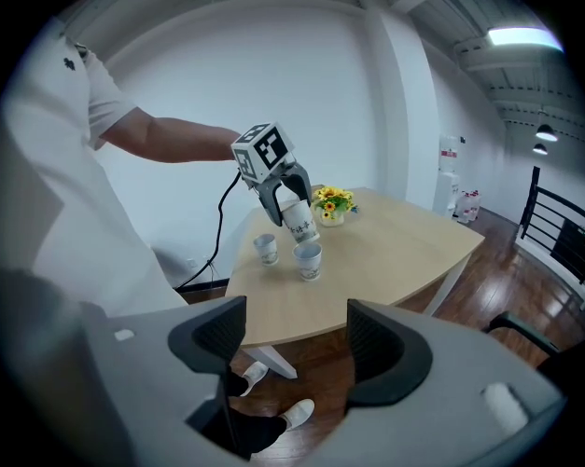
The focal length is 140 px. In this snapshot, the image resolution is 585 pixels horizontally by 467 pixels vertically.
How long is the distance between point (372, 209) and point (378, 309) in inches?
29.83

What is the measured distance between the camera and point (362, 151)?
1.00 meters

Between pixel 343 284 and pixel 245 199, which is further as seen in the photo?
pixel 245 199

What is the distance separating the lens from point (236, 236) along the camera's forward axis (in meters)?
1.18

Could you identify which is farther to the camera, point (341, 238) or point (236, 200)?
point (236, 200)

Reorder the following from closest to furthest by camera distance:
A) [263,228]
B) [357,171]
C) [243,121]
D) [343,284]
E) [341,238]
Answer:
[343,284], [341,238], [263,228], [243,121], [357,171]

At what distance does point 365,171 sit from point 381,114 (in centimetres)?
53.9

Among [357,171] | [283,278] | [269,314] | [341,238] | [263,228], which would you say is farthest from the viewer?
[357,171]

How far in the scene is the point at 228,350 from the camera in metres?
0.07

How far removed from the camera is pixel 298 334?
0.25 m

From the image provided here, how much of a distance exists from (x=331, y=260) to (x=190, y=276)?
156.7 centimetres

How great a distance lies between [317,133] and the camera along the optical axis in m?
0.90

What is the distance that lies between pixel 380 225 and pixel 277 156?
0.52 metres

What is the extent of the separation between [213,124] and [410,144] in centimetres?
147.5

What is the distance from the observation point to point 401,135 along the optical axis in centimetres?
80.6

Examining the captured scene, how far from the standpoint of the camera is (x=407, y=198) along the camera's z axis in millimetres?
981

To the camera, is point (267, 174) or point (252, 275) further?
point (252, 275)

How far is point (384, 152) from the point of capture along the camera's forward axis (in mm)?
1011

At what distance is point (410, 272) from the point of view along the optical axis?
0.31 m

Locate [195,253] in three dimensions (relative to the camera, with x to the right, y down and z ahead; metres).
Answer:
(-0.931, 0.190, 1.195)

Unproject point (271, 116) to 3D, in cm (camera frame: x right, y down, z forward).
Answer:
(-14.4, -82.1, 80.9)

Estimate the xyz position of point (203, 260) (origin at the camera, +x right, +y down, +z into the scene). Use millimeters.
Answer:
(-871, 268, 1246)

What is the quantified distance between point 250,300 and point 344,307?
23.1cm
